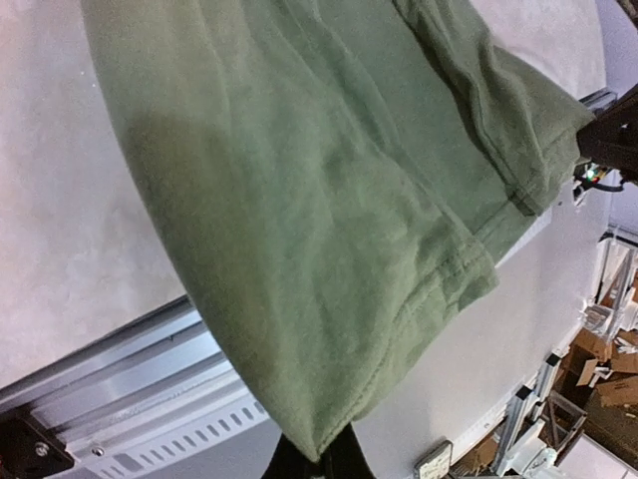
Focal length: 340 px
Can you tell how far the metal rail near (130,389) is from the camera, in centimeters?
20 centimeters
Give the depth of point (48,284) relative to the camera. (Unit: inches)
6 inches
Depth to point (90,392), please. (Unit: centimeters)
18 centimeters
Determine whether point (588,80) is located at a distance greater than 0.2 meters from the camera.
yes
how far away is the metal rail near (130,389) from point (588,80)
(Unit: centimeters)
66 centimeters
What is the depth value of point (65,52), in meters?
0.13 meters
